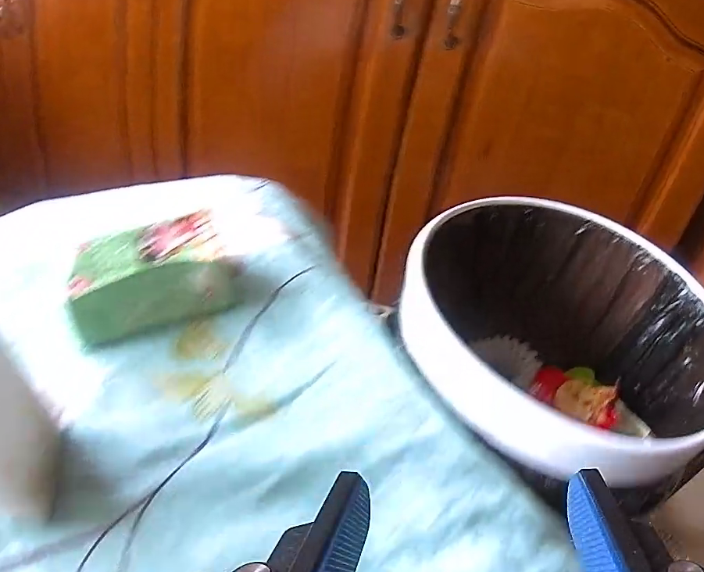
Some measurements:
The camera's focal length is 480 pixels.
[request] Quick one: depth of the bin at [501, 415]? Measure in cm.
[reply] 19.0 cm
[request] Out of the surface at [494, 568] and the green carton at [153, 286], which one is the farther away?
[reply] the green carton at [153, 286]
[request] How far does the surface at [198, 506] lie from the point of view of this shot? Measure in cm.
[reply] 17.3 cm
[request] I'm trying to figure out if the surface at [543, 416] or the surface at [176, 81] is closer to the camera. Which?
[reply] the surface at [543, 416]
